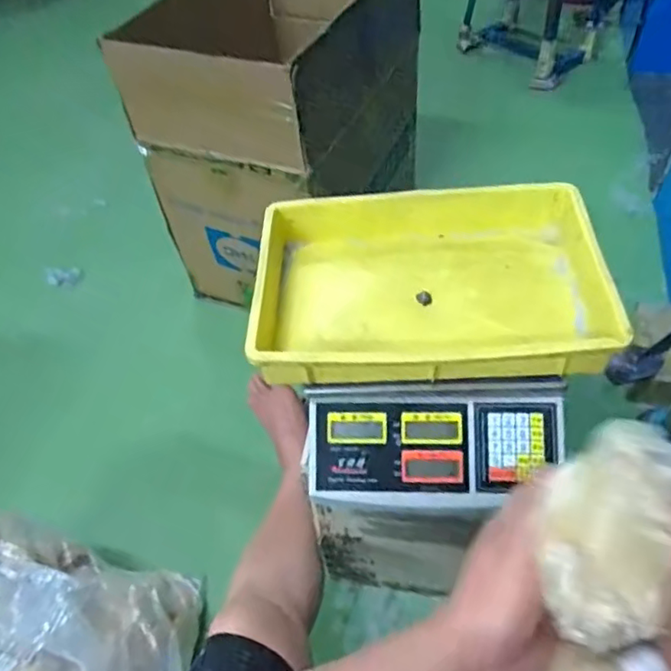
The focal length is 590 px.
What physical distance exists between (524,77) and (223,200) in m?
1.460

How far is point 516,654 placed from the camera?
0.338m

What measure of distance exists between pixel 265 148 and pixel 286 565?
96.9 centimetres

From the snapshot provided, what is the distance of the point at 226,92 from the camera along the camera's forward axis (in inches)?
49.10

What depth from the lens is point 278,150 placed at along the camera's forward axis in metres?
1.404

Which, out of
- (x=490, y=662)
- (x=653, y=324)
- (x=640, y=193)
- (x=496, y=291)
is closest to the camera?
(x=490, y=662)

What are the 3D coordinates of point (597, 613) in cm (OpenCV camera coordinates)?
(13.2, 14.1, 29.8)

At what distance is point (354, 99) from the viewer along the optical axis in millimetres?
1037

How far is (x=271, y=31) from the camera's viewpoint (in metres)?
1.345

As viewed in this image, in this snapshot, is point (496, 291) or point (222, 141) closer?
point (496, 291)

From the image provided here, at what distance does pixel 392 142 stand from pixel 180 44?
46.1 centimetres

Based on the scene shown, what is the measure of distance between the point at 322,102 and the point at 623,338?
63.2 cm

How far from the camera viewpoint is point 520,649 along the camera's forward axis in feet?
1.115

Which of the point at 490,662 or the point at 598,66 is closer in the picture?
the point at 490,662

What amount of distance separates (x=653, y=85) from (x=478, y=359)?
1742 millimetres

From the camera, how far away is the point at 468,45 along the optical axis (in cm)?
205.2

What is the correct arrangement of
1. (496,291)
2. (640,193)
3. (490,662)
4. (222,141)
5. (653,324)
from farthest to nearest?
(640,193), (222,141), (653,324), (496,291), (490,662)

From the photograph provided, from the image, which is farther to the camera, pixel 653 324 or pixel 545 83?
pixel 545 83

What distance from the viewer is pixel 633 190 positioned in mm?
1507

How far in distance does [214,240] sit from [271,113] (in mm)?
356

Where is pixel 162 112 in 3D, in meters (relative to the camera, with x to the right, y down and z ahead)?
(-0.336, -0.433, 1.151)

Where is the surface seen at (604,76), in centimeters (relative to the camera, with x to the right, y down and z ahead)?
(89.3, -86.0, 196.5)

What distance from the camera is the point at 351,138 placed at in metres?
1.071
